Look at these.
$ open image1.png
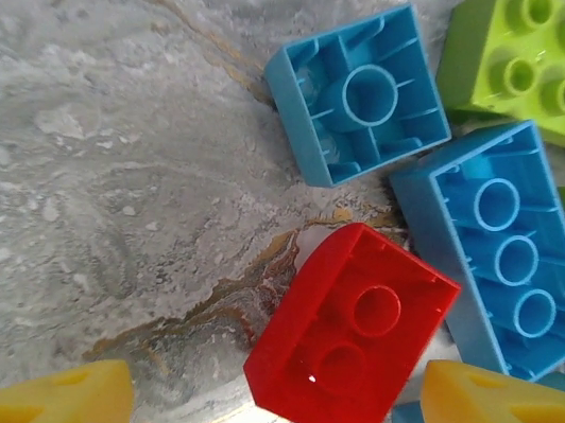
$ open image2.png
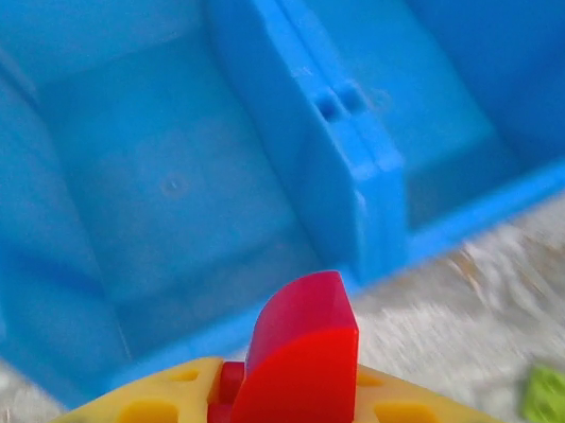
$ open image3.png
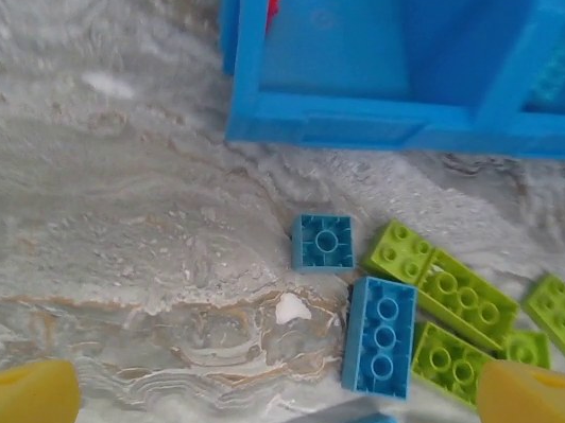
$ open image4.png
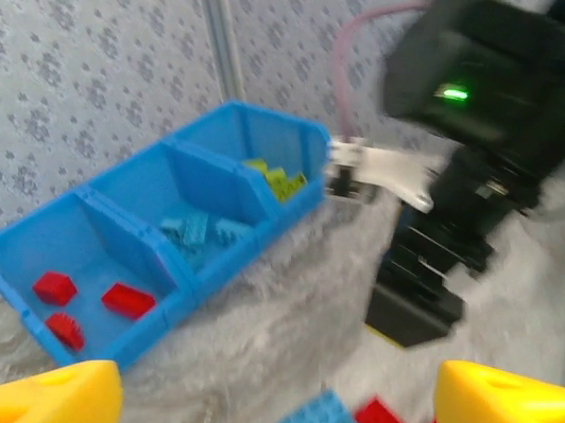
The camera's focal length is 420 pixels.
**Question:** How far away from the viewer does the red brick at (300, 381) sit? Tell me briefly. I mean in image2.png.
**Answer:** 56 mm.

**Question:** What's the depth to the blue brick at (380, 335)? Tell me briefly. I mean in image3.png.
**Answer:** I'd estimate 237 mm.

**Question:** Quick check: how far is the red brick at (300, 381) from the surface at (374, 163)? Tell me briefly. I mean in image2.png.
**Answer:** About 115 mm, straight-line.

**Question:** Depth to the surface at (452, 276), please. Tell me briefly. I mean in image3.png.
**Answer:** 254 mm, roughly.

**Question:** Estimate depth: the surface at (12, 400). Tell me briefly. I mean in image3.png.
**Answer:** Close to 70 mm.

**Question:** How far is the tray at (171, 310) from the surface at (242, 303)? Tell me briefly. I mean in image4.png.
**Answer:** Roughly 95 mm in a straight line.

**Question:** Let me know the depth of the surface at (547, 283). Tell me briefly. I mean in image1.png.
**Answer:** Its depth is about 116 mm.

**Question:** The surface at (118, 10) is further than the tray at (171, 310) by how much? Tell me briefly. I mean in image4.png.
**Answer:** Something like 234 mm.

